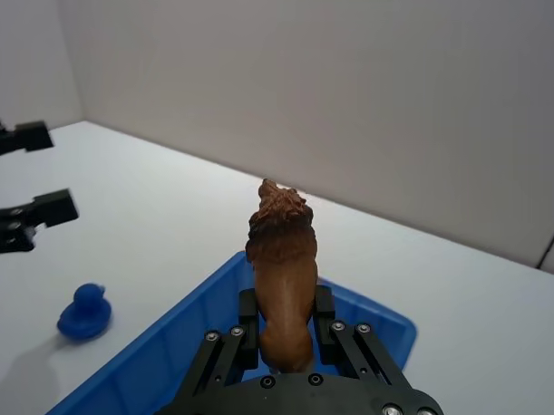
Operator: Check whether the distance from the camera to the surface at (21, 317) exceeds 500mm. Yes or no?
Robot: no
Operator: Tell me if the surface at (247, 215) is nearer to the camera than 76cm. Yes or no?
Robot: yes
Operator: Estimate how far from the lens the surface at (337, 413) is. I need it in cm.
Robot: roughly 10.0cm
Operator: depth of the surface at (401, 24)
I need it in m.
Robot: roughly 0.433m
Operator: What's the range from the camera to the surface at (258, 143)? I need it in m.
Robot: roughly 0.636m
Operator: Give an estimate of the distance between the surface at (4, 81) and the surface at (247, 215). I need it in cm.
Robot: roughly 62.3cm
